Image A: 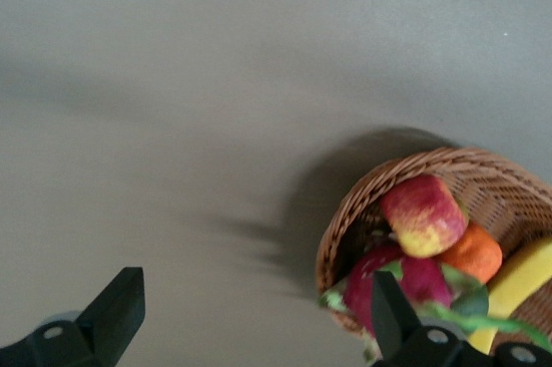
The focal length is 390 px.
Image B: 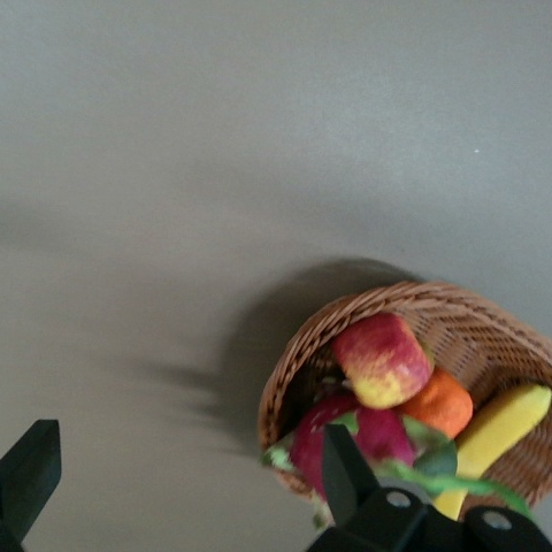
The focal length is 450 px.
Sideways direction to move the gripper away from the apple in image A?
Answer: left
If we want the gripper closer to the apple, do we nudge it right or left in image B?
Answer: right
